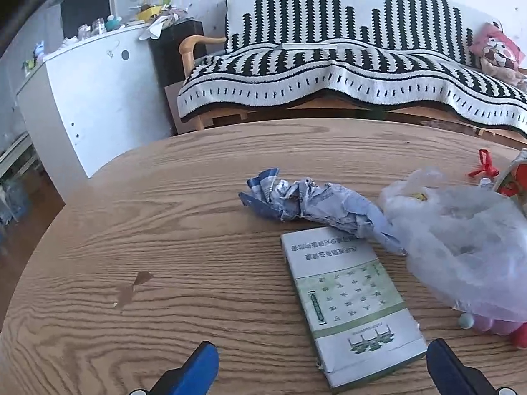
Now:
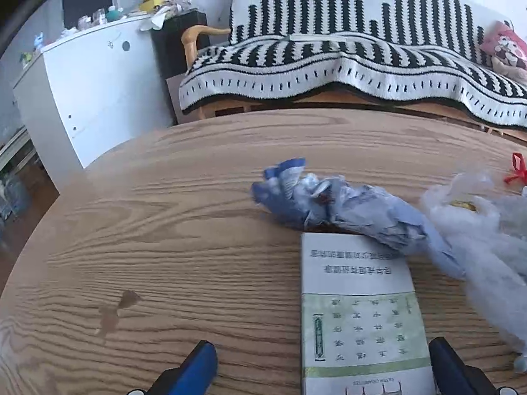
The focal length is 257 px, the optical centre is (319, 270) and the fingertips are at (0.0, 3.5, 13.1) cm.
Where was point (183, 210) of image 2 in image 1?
[186, 208]
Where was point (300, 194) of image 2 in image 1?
[275, 197]
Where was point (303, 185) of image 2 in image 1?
[277, 190]
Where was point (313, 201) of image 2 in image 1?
[286, 201]
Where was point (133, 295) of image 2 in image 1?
[147, 274]
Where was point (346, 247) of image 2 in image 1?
[317, 237]
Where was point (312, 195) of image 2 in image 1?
[285, 197]
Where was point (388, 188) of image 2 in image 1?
[357, 184]
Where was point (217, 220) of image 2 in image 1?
[214, 215]
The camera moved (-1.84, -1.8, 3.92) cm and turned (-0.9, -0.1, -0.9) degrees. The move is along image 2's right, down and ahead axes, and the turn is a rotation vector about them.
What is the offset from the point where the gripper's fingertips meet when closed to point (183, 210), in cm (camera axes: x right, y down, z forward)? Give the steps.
Same point in image 1: (186, 208)
Lens distortion: too large to triangulate
Depth ≈ 17.9 cm
Right of the camera ≈ -10.7 cm
Down from the camera ≈ -4.7 cm
From the fingertips = (right, down, depth) - fingertips = (-10.7, -4.7, 17.9) - (0.0, 3.5, 13.1) = (-10.7, -8.2, 4.8) cm
Would closing now pinch that exact spot? no
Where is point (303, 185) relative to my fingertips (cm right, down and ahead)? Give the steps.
Same point in image 1: (277, 190)
Lens distortion: too large to triangulate
Depth ≈ 13.9 cm
Right of the camera ≈ -0.9 cm
Down from the camera ≈ -4.8 cm
From the fingertips = (right, down, depth) - fingertips = (-0.9, -4.8, 13.9) - (0.0, 3.5, 13.1) = (-0.9, -8.3, 0.8) cm
Would closing now pinch that exact spot? no
